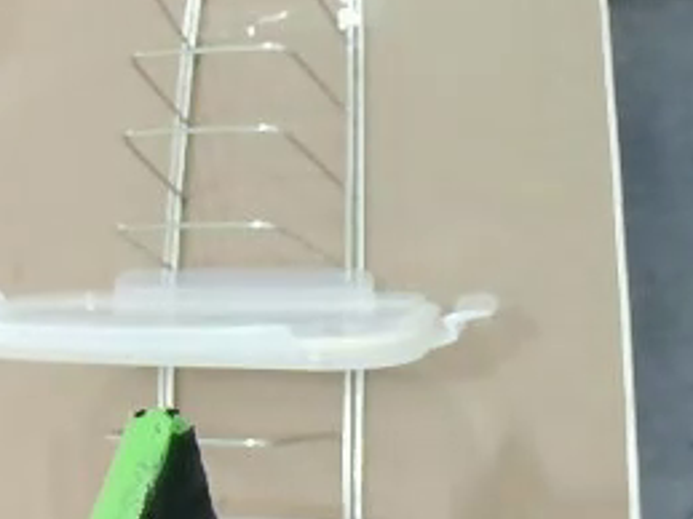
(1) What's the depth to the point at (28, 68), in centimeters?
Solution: 52.4 centimeters
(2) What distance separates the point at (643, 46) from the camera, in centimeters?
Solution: 145.6 centimeters
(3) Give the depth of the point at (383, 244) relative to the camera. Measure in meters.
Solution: 0.466 meters
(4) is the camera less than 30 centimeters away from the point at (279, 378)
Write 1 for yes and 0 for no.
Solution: 0
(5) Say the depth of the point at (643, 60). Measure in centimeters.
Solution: 144.8 centimeters
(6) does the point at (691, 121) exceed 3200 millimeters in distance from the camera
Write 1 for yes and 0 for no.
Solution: 0
